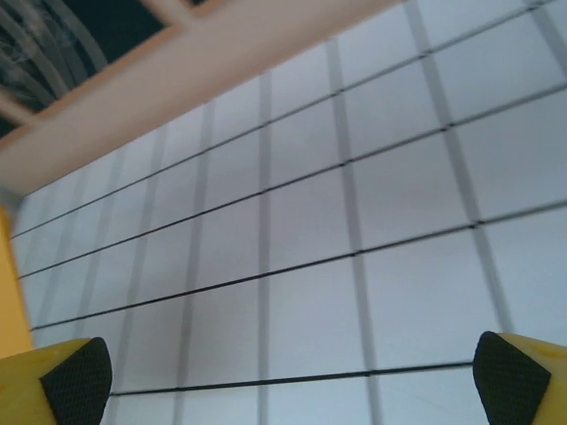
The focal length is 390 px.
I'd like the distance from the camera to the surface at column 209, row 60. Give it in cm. 54.5cm
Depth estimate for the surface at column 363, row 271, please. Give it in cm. 33.4cm
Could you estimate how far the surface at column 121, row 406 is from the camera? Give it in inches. 16.3in
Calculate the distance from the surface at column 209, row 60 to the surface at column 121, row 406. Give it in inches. 17.8in
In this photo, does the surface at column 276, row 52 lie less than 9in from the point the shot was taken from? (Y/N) N
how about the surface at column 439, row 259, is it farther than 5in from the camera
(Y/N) Y
